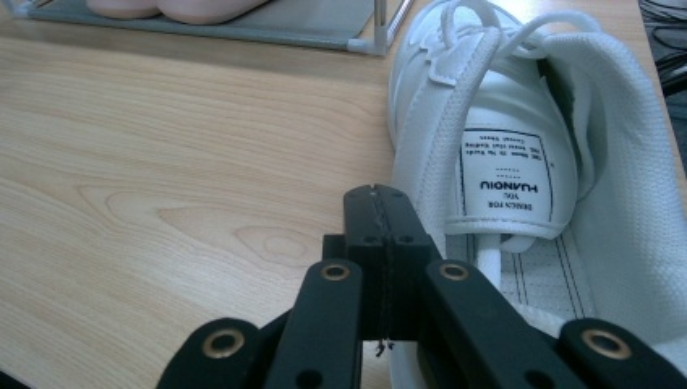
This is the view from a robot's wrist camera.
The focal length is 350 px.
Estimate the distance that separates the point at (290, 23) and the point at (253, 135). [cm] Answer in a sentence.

distance from the point at (290, 23) to the point at (253, 135) is roughly 17 centimeters

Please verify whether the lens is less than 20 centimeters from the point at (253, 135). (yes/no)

no

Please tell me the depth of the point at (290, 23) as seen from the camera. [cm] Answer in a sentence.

From the lens, the point at (290, 23) is about 36 centimeters away.

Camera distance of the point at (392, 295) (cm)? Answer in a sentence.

The point at (392, 295) sits 8 centimeters from the camera.

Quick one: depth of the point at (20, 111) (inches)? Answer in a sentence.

Relative to the camera, the point at (20, 111) sits at a depth of 12 inches.

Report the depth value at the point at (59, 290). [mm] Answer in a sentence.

The point at (59, 290) has a depth from the camera of 192 millimeters.

